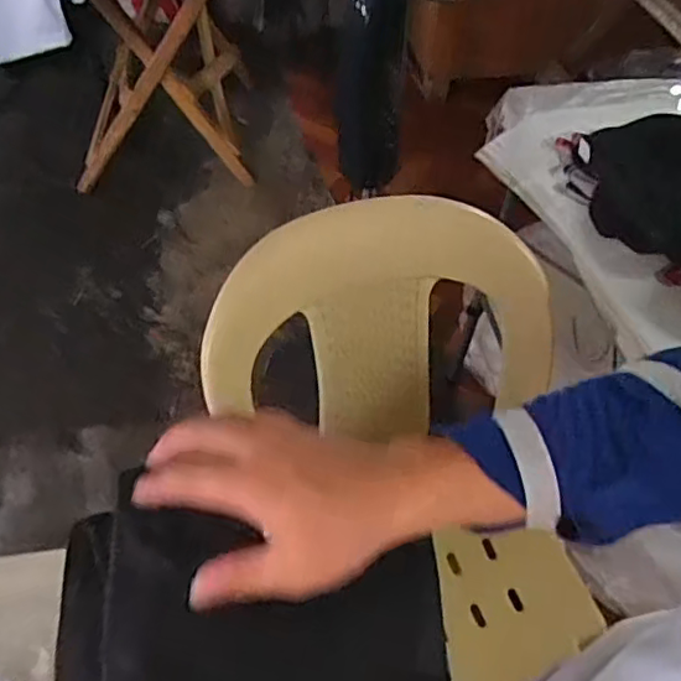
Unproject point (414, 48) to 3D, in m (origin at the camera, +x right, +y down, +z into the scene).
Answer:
(0.258, -1.018, 2.348)

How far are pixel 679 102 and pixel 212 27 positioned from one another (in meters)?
1.690

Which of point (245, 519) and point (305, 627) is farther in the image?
point (305, 627)

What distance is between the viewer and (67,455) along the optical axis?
1.523 metres

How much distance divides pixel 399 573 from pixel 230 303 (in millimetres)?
429

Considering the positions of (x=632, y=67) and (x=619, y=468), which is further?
(x=632, y=67)

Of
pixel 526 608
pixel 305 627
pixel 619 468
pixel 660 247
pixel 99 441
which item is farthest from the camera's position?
pixel 99 441

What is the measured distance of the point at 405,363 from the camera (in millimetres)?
933

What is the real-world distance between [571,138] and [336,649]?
82.6 centimetres

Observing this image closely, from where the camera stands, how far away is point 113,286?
6.082 feet

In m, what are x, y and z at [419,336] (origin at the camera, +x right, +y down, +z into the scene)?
(0.104, -0.007, 0.920)

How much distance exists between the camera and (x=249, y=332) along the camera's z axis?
0.838m

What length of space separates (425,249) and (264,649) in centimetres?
52.3

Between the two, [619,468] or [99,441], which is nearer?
[619,468]

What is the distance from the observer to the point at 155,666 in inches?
17.47

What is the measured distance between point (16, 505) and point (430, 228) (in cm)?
109.6

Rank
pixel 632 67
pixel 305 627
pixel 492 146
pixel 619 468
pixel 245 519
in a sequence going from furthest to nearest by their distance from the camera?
pixel 632 67 → pixel 492 146 → pixel 305 627 → pixel 245 519 → pixel 619 468

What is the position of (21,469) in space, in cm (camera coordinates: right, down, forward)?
(-65.9, 26.3, 148.3)

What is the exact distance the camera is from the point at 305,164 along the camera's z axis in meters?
2.240

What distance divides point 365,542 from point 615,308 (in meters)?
0.567

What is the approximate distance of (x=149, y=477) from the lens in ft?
1.411

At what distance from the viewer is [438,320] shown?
6.072ft

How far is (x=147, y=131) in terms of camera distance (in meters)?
2.065
